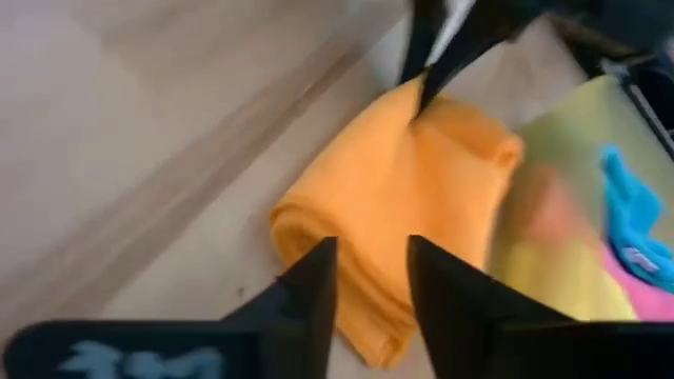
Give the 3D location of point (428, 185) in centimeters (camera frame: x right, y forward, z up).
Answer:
(5.1, 19.6, 0.4)

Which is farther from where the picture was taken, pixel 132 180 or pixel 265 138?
pixel 265 138

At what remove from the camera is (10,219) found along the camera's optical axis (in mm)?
103

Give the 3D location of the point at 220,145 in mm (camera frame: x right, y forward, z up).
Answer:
(-50, 146, 20)

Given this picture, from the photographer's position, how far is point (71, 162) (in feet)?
0.378

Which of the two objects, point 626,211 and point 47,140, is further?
point 626,211

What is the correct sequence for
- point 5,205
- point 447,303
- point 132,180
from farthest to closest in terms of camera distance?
point 132,180
point 5,205
point 447,303

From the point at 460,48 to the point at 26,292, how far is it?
208 mm

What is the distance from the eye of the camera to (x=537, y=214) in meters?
0.229

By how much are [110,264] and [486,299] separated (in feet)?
0.376

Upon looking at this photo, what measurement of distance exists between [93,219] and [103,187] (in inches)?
0.45

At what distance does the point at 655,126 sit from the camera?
1.638 ft

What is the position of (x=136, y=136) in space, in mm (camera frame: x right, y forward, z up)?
(-76, 129, 21)

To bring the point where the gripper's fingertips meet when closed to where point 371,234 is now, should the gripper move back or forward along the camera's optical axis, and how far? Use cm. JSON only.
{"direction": "forward", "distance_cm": 5.2}

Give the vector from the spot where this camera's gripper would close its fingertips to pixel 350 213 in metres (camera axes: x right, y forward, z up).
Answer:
(-0.005, 0.047, 0.009)

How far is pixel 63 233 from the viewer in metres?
0.109

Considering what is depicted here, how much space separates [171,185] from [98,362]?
0.342ft

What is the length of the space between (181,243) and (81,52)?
0.264 feet

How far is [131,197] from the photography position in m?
0.122

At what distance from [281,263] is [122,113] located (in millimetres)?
85

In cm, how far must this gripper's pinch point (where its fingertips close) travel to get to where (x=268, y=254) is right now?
5.4

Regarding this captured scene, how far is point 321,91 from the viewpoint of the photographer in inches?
7.35

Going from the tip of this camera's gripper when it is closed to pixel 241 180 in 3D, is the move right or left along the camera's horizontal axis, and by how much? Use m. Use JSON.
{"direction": "left", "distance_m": 0.052}

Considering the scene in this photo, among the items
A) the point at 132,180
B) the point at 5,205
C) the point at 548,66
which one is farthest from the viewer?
the point at 548,66

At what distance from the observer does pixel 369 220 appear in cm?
16.4

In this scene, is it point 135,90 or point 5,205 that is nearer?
point 5,205

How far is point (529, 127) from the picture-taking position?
299 millimetres
